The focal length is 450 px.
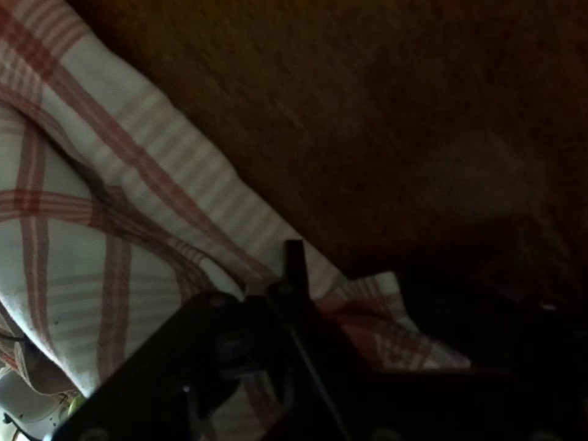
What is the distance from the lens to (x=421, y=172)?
0.434 ft

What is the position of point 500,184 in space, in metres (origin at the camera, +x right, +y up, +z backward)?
(0.055, 0.010, -0.123)

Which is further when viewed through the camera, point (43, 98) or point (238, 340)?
point (43, 98)

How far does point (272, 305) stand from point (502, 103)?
75 millimetres

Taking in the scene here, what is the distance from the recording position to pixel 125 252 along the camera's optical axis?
0.551ft

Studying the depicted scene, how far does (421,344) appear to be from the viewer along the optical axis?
6.04 inches

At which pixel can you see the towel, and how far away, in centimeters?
(79, 233), 16.4 centimeters

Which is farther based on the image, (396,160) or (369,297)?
(369,297)

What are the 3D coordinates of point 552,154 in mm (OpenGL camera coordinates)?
(62, 16, -111)

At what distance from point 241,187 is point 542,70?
0.10m

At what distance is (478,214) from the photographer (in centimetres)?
13.3

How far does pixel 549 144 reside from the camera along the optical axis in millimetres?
110

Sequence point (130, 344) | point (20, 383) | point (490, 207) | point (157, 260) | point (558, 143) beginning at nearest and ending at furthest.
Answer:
point (558, 143)
point (490, 207)
point (130, 344)
point (157, 260)
point (20, 383)

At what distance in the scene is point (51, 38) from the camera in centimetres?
14.3

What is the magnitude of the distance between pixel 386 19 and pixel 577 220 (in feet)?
0.23

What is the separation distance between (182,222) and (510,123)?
111mm

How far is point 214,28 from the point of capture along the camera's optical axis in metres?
0.13

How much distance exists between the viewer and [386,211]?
0.490 feet
